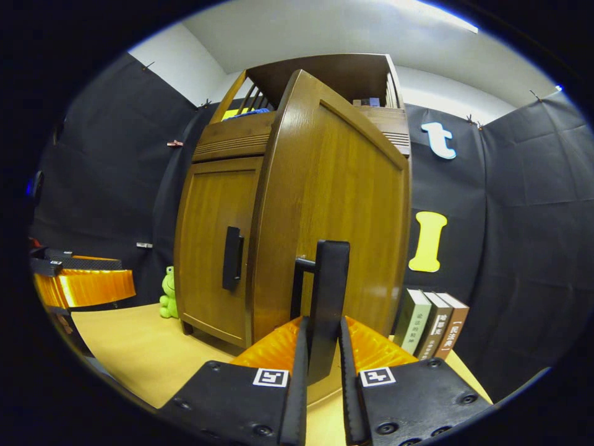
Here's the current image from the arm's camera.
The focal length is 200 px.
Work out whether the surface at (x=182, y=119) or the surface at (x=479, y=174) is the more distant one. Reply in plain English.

The farther one is the surface at (x=182, y=119).

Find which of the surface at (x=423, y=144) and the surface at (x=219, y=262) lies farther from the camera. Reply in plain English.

The farther one is the surface at (x=423, y=144).

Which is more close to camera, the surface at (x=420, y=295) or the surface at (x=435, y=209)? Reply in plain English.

The surface at (x=420, y=295) is in front.

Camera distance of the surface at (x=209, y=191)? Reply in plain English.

I'd say 18.2 inches.

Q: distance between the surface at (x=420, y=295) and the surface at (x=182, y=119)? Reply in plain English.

~67.5 inches

